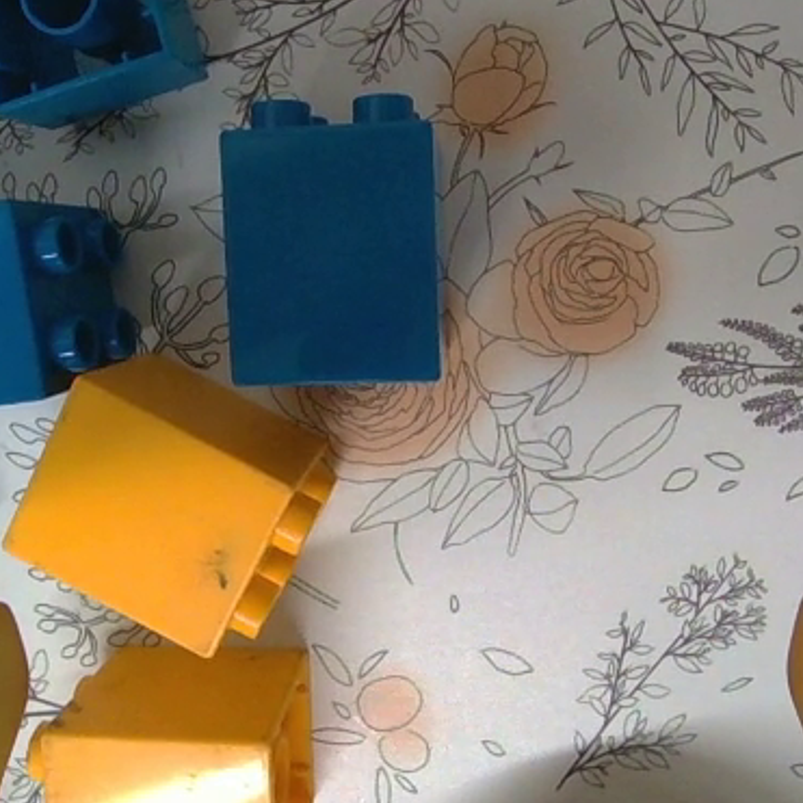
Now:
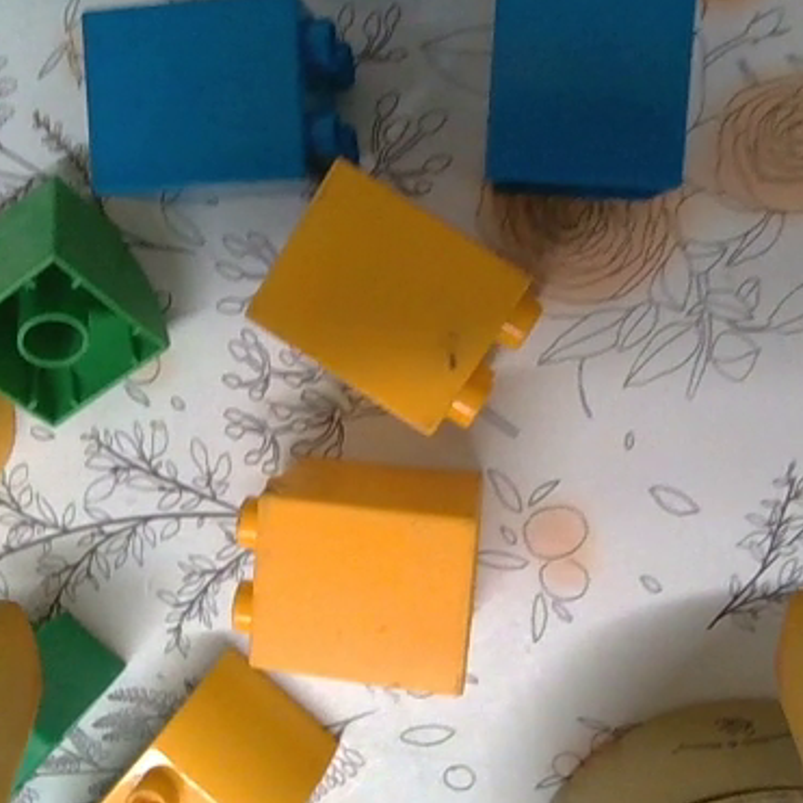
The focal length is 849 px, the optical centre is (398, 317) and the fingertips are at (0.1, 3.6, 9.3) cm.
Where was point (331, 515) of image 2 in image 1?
[117, 750]
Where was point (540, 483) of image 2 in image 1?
[368, 654]
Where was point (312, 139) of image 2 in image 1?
[52, 352]
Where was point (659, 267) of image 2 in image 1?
[465, 422]
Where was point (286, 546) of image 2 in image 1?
[76, 788]
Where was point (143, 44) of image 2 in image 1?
out of view
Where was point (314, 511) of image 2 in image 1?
[101, 748]
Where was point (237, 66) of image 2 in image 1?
out of view
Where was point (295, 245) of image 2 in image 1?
[43, 472]
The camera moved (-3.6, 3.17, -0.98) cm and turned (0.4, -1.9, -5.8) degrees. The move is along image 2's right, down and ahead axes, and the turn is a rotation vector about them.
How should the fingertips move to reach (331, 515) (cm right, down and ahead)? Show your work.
Match in image 1: (117, 750)
Lens distortion: small
Corrected for the turn = (117, 750) rotated by (-0.4, 1.9, 5.8) degrees = (105, 724)
Disparity in x = 105 - 331 = -226 px
Pixels from centre = 105 - 398 = -293 px
Depth = (focal length * move right - pixels from centre * move ahead) / disparity = (849 * (-3.6) - (-293) * (-0.98)) / (-226) = (-3056.4 - 287.14) / (-226) = -3343.54 / (-226) = 14.8 cm
Right of the camera = (x - centre x) * depth / focal length = (331 - 398) * 14.8 / 849 = -1.2 cm
Down from the camera = (y - centre y) * depth / focal length = (515 - 317) * 14.8 / 849 = 3.5 cm
Offset = (right, down, depth) - fingertips = (-1.2, 3.5, 14.8) - (0.1, 3.6, 9.3) = (-1.3, -0.1, 5.5) cm
Between the fingers? no
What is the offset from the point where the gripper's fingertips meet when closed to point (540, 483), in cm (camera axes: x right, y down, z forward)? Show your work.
Match in image 1: (368, 654)
Lens distortion: small
Corrected for the turn = (368, 654) rotated by (-0.4, 1.9, 5.8) degrees = (362, 657)
Disparity in x = 362 - 540 = -178 px
Pixels from centre = 362 - 398 = -36 px
Depth = (focal length * move right - pixels from centre * move ahead) / disparity = (849 * (-3.6) - (-36) * (-0.98)) / (-178) = (-3056.4 - 35.28) / (-178) = -3091.68 / (-178) = 17.4 cm
Right of the camera = (x - centre x) * depth / focal length = (540 - 398) * 17.4 / 849 = 2.9 cm
Down from the camera = (y - centre y) * depth / focal length = (483 - 317) * 17.4 / 849 = 3.4 cm
Offset = (right, down, depth) - fingertips = (2.9, 3.4, 17.4) - (0.1, 3.6, 9.3) = (2.8, -0.2, 8.1) cm
Between the fingers? no
